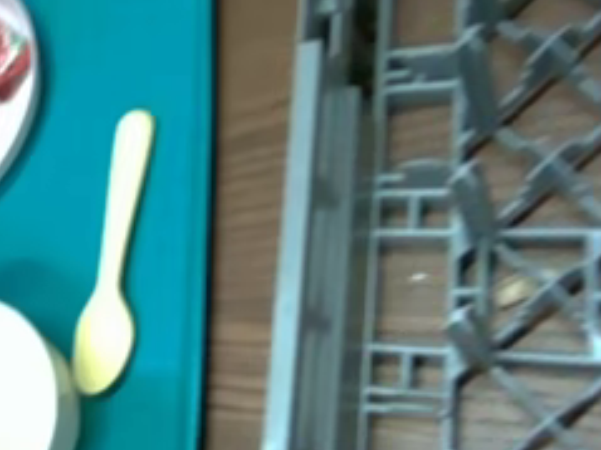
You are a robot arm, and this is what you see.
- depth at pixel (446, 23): 42.4 cm.
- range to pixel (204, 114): 43.8 cm.
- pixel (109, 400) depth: 41.4 cm.
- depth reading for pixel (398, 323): 38.9 cm.
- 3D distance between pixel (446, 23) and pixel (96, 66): 19.9 cm.
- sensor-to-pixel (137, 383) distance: 41.3 cm.
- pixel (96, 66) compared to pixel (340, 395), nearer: Pixel (340, 395).
